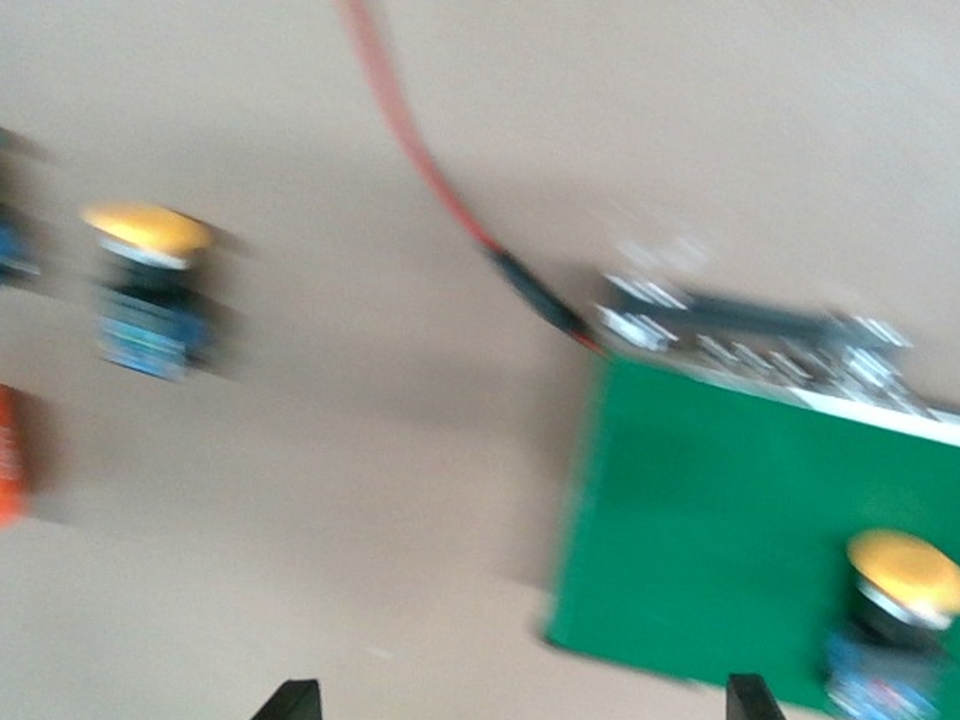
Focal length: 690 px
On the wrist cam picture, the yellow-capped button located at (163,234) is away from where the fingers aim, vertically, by 141 mm up.
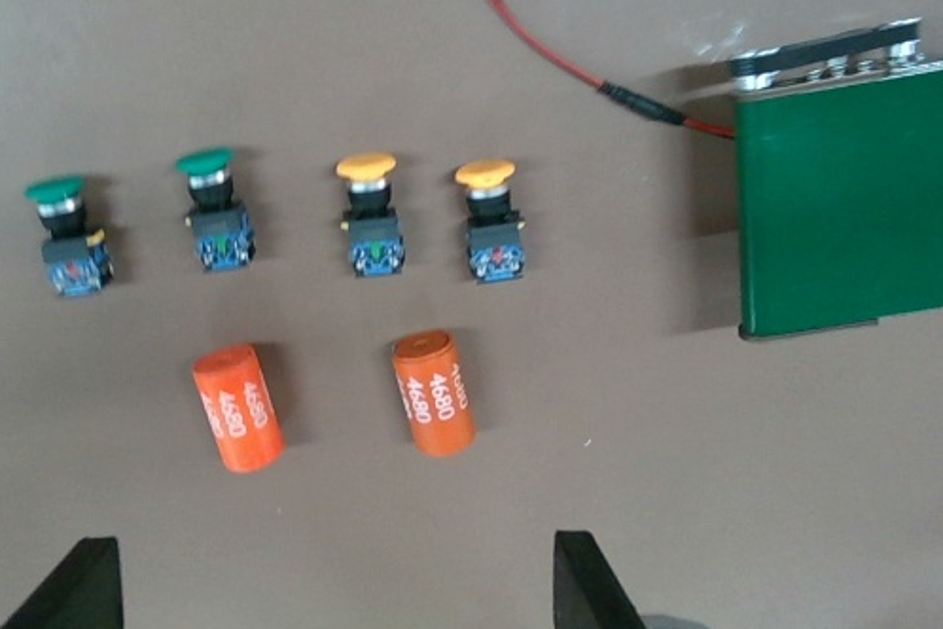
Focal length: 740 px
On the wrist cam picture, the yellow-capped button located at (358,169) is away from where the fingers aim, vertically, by 101 mm up.
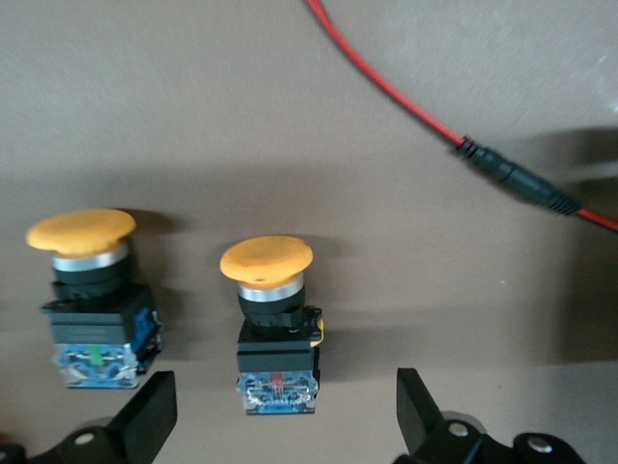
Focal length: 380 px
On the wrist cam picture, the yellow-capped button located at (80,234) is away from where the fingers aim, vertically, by 64 mm up.
